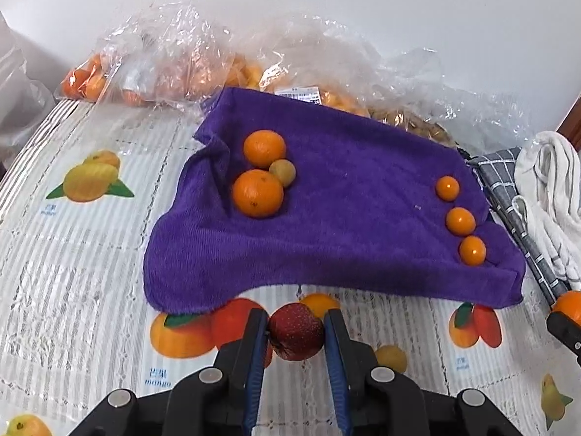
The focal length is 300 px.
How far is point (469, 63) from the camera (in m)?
0.39
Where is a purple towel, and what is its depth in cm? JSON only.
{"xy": [348, 214], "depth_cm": 28.0}
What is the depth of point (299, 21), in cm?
32.2
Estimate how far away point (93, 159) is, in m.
0.24
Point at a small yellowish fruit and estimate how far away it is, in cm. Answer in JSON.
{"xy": [283, 171], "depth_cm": 26.2}
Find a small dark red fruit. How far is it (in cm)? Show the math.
Position in the image: (296, 331)
Endpoints: (292, 302), (301, 360)
Apparent span = √((301 - 292)² + (360 - 302)²) = 59 px
Actual span ≈ 2.4 cm
Distance from the camera = focal length · actual span / apparent span = 300 · 2.4 / 59 = 12.2 cm
